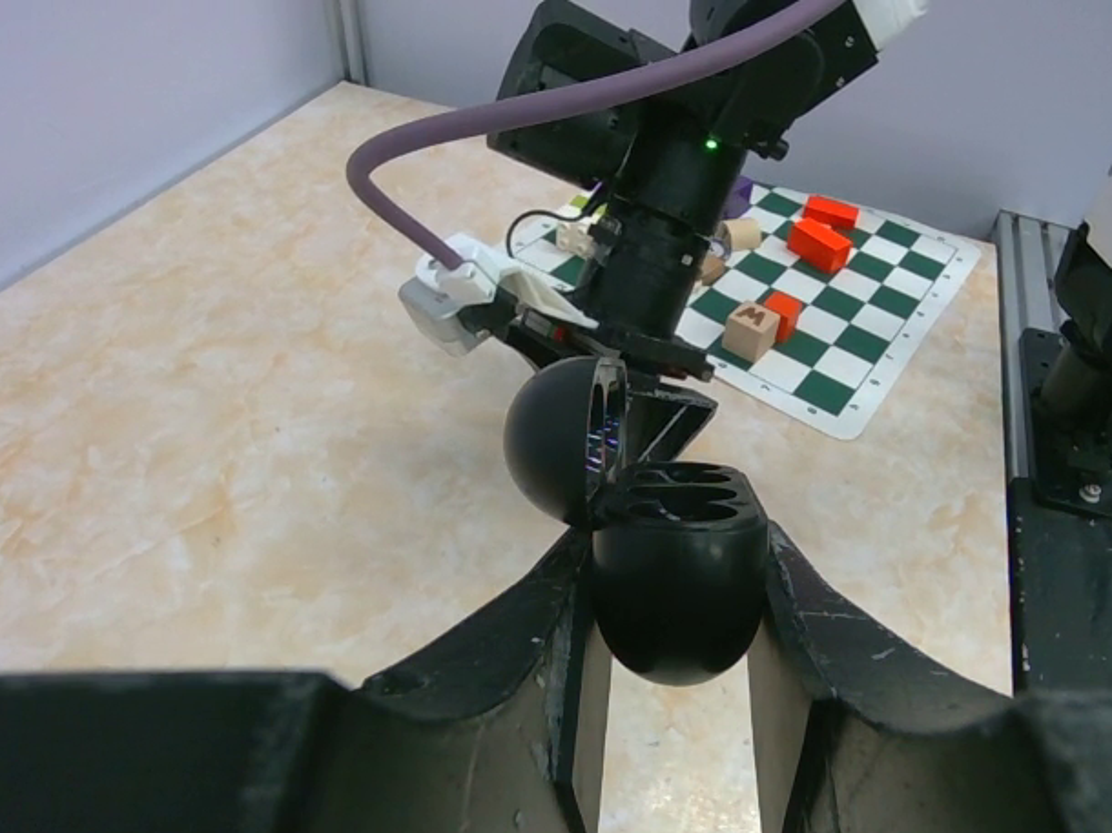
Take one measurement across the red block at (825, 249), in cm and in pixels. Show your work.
Physical span ≈ 5.5 cm
Edge pixels: (791, 232), (847, 260)
Span in pixels = √((847 − 791)² + (260 − 232)²) = 63 px
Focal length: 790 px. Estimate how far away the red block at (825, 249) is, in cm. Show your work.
Distance = focal length × physical span ÷ span in pixels = 790 × 5.5 ÷ 63 = 69.0 cm
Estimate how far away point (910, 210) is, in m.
0.84
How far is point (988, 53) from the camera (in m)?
0.72
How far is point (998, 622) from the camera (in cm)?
45.7
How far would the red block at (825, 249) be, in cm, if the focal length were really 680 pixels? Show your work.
Distance = focal length × physical span ÷ span in pixels = 680 × 5.5 ÷ 63 = 59.4 cm
